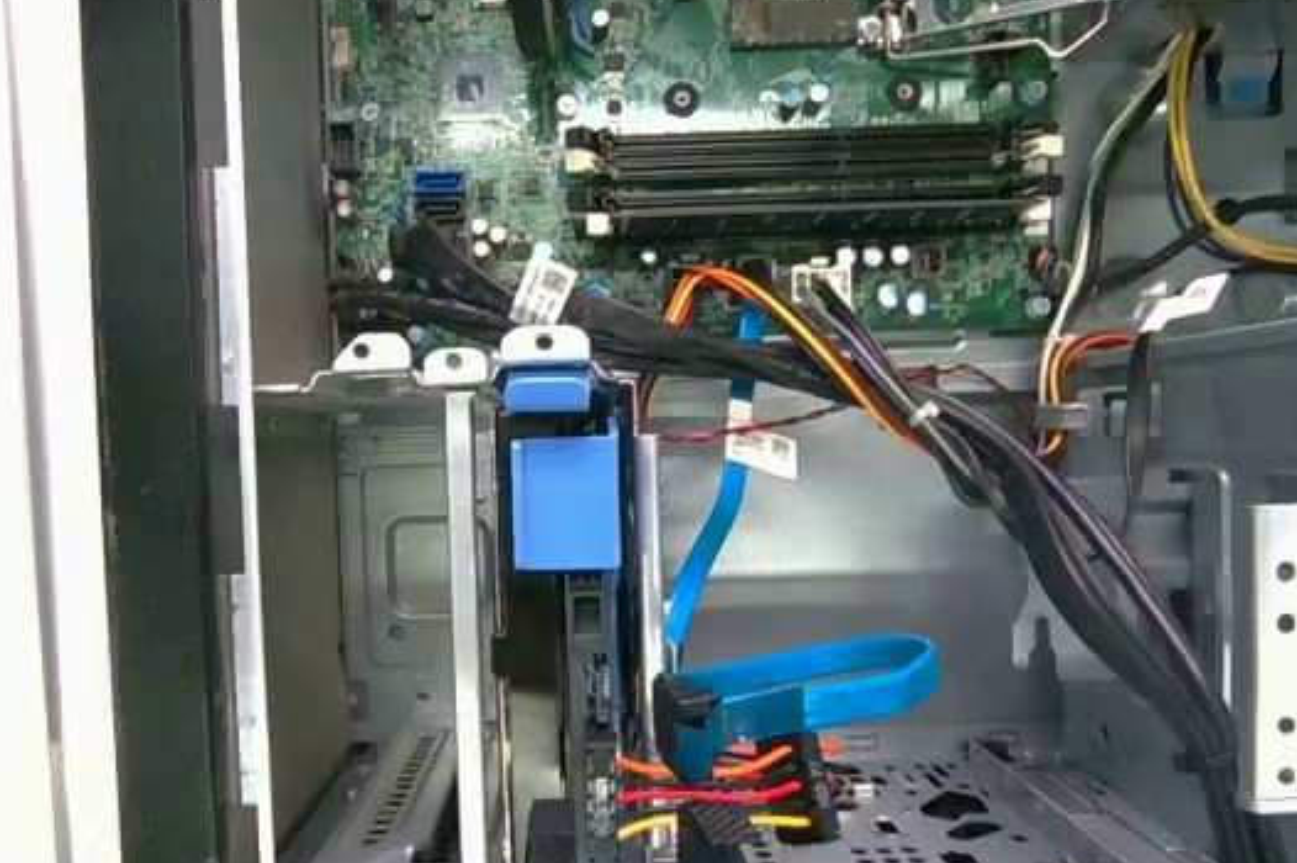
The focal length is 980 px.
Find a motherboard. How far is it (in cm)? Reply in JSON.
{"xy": [620, 72], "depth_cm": 33.2}
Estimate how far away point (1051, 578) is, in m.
0.237
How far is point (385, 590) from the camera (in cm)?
35.1
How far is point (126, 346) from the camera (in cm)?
17.8
